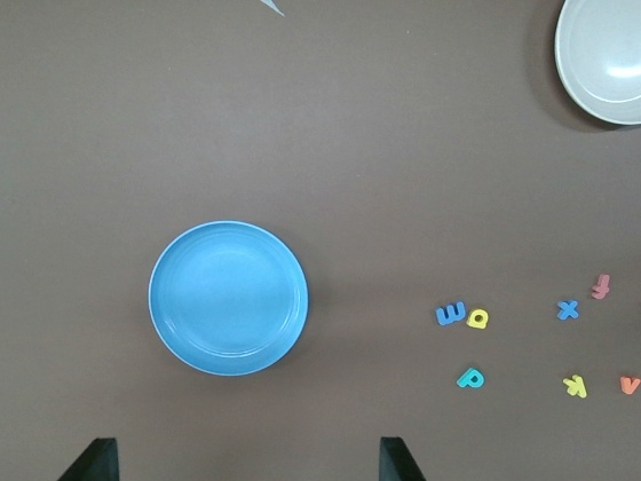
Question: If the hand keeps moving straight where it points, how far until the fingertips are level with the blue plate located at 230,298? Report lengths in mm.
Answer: The blue plate located at 230,298: 409 mm.

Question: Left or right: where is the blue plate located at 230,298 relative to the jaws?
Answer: The blue plate located at 230,298? left.

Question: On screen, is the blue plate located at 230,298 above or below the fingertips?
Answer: In the 2D image, the blue plate located at 230,298 is above the fingertips.

